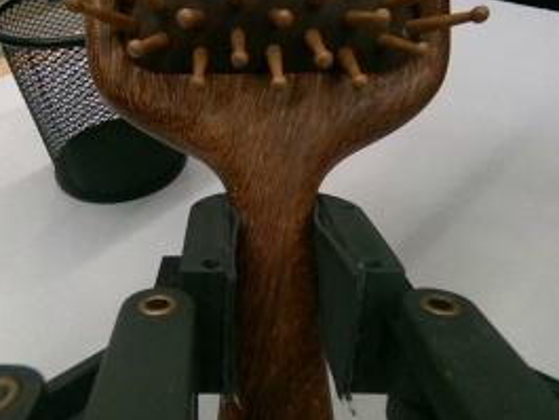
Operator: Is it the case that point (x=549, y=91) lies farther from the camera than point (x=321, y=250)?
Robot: yes
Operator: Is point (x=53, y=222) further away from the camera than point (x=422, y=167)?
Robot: no
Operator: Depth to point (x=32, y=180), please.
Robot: ~26.8 centimetres
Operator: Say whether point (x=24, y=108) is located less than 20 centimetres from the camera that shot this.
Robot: no
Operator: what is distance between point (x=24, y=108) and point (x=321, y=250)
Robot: ~33.3 centimetres
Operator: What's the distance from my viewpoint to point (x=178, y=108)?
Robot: ~8.5 centimetres
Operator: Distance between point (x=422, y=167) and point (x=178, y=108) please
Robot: ~21.8 centimetres
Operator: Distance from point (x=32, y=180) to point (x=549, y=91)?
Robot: ~35.4 centimetres
